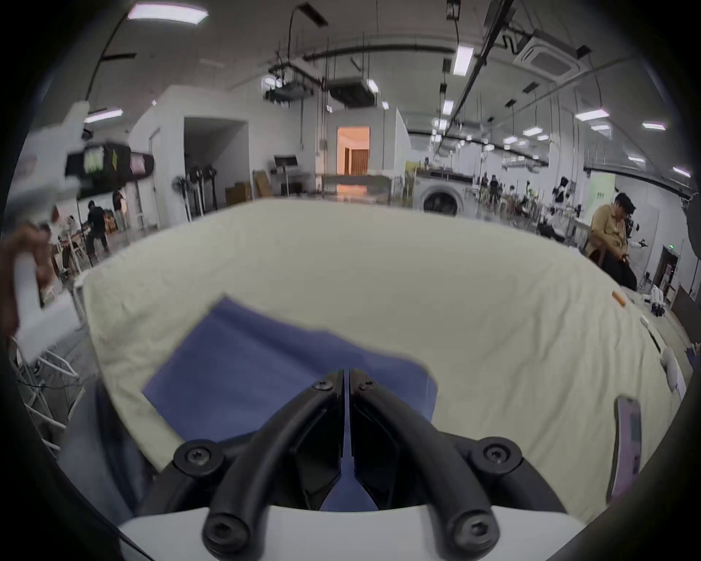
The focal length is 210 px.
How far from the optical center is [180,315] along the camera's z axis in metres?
0.233

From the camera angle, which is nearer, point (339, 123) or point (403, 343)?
point (403, 343)

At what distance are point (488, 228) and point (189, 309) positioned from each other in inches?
39.72

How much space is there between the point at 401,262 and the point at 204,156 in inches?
279.09

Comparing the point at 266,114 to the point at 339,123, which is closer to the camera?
the point at 266,114

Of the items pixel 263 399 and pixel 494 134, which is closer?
pixel 263 399

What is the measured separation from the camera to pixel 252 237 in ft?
1.703

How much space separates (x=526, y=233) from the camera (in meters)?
0.777

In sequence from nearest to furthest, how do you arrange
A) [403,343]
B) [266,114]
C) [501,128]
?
1. [403,343]
2. [266,114]
3. [501,128]

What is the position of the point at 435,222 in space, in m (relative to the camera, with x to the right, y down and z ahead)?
(0.321, -0.223, 0.730)

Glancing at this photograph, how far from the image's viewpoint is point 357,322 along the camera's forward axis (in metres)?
0.250

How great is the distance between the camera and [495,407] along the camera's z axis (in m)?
0.143

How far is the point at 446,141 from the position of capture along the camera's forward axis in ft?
19.108

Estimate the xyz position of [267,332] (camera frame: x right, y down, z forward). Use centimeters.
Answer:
(-9.5, 5.9, 22.0)

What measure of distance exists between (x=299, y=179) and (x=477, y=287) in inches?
264.71

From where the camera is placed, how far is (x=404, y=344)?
220mm

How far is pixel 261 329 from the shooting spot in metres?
0.223

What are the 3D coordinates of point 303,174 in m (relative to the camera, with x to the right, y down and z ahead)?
(-1.455, -3.304, 5.751)

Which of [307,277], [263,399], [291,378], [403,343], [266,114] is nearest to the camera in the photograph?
[263,399]

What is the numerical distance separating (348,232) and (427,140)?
7.832 m

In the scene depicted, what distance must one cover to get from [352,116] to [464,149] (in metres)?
4.091

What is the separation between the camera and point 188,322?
0.732ft

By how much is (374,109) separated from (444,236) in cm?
697.1
